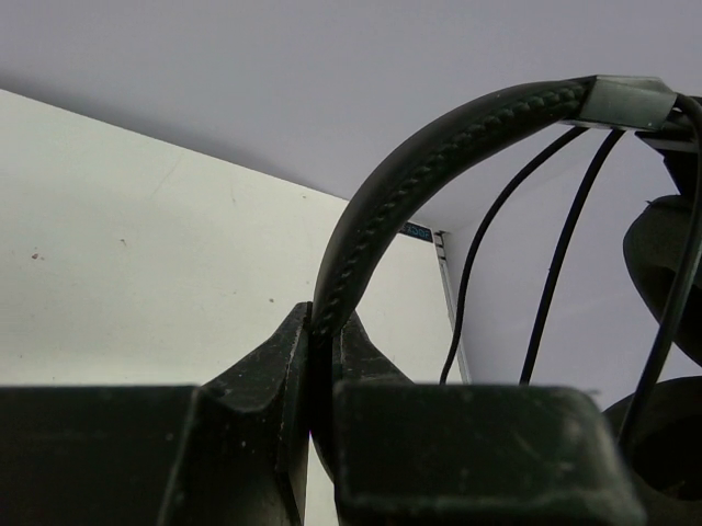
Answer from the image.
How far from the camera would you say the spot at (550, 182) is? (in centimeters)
It's roughly 80 cm from the lens.
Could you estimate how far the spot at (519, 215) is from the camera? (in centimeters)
It's about 84 cm away.
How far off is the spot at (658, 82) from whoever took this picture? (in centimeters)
Its depth is about 11 cm.
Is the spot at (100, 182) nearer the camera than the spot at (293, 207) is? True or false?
true
